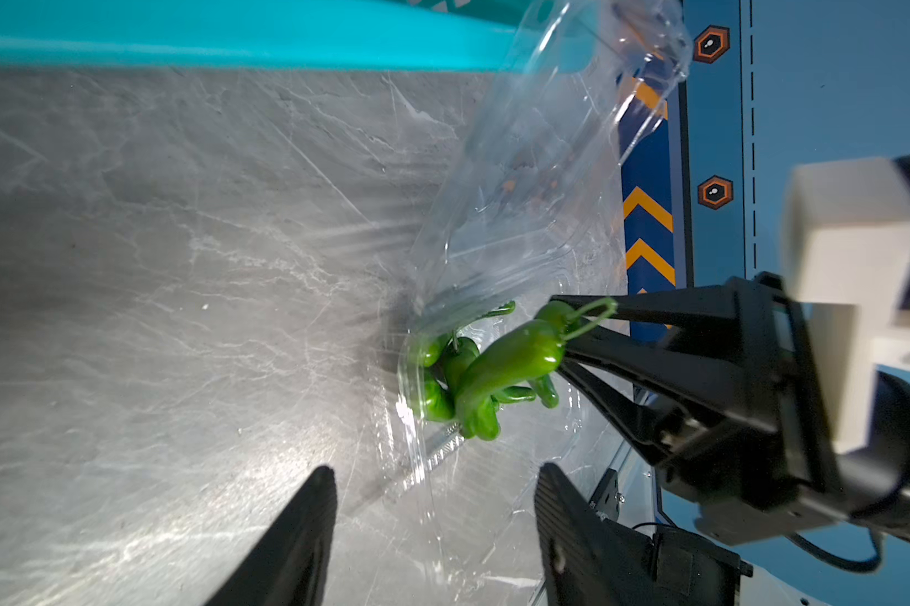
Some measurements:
(1) By how much, and which way, is the teal basket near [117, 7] off to the side of the gripper?
Solution: left by 4 cm
(2) What is the vertical displacement of the teal basket from the gripper axis in the tool frame?
Solution: up by 10 cm
(3) How far into the scene is the teal basket, counting from the camera?
Solution: 5 cm
